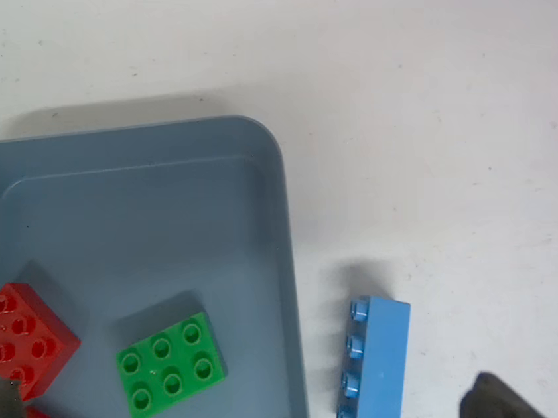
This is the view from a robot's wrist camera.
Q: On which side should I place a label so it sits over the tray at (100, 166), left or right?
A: left
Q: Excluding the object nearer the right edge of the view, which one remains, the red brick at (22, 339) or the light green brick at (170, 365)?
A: the red brick
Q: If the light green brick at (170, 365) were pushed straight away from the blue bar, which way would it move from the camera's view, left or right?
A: left
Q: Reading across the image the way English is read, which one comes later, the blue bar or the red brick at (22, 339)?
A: the blue bar
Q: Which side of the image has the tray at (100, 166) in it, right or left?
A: left
